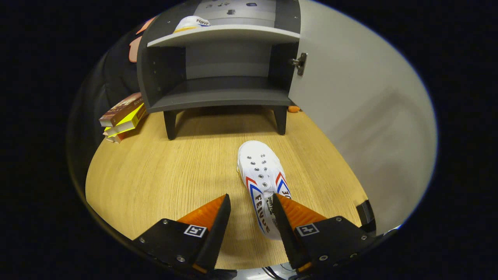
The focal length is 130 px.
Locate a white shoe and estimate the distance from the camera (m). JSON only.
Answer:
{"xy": [263, 183], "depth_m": 0.183}

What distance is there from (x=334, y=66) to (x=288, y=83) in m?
0.175

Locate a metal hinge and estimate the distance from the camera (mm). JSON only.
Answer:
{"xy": [300, 62], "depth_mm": 191}

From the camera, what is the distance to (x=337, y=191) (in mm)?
204

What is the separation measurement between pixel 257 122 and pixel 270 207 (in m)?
0.271

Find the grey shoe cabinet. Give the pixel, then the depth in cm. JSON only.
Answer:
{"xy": [222, 70], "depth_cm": 39.9}

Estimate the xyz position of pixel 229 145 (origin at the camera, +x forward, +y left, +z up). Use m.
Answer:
(0.286, 0.052, 0.000)

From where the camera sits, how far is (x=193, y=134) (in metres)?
0.303

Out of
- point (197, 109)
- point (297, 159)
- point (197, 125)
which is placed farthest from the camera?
point (197, 109)

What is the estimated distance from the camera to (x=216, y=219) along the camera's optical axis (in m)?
0.089

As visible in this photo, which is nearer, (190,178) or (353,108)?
(353,108)

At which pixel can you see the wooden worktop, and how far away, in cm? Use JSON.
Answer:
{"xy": [164, 174], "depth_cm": 20.8}

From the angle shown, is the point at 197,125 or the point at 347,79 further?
the point at 197,125

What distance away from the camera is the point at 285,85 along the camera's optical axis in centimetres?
30.4

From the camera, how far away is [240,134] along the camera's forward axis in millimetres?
314

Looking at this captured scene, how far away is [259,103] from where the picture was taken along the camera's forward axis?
0.813 ft

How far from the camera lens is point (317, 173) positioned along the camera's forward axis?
9.46 inches

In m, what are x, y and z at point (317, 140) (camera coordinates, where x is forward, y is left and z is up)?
(0.324, -0.182, 0.015)

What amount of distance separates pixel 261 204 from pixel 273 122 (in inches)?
10.98

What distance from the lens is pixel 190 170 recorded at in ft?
0.735

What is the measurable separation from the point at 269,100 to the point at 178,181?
258 millimetres
